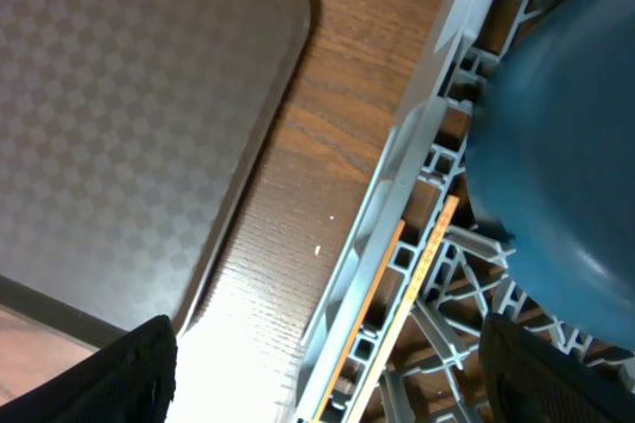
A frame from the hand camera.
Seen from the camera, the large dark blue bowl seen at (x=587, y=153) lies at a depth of 6.5 inches.
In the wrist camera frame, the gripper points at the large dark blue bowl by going up.
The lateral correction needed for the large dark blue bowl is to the right.
